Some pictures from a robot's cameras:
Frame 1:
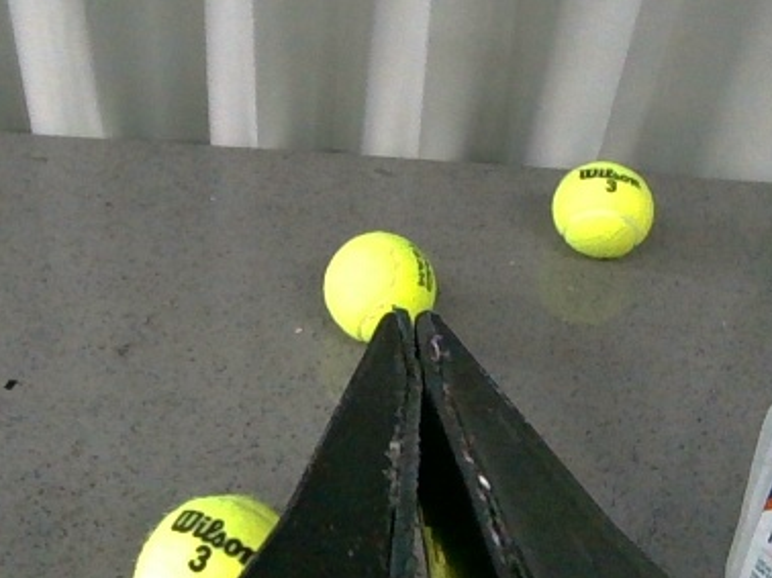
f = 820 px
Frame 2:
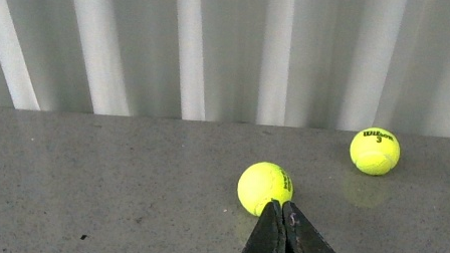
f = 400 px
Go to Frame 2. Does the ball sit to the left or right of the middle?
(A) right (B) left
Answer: (A) right
